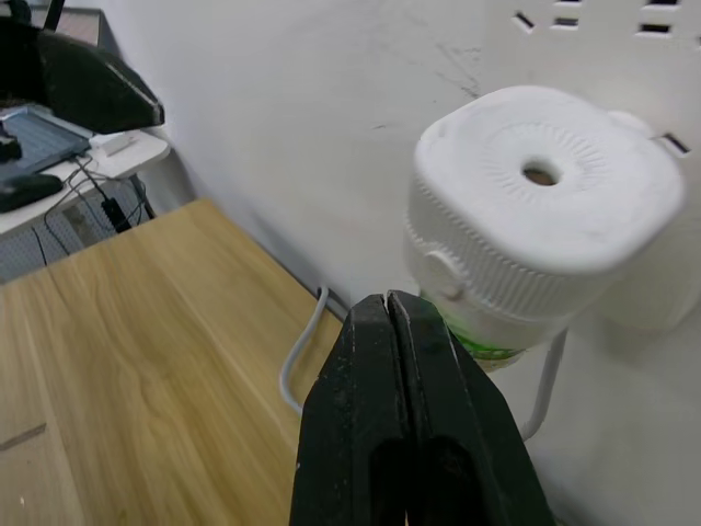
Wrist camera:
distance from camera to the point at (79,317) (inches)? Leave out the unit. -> 15.8
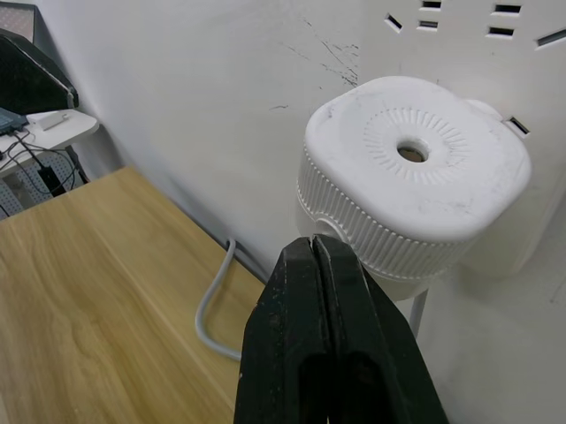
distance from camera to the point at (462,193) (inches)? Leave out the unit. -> 3.4
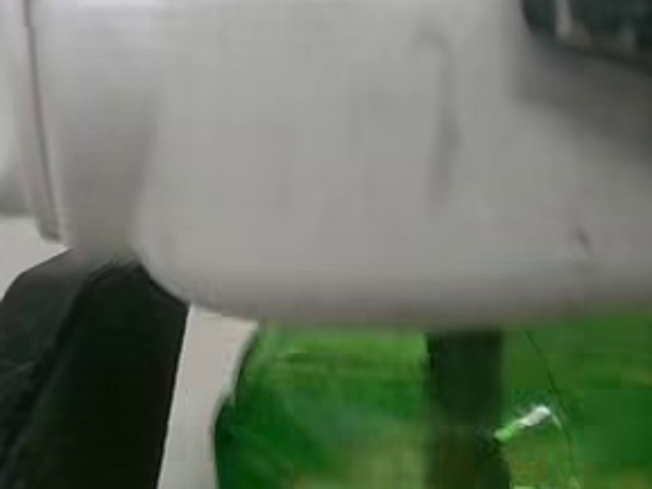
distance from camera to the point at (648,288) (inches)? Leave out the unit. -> 2.4
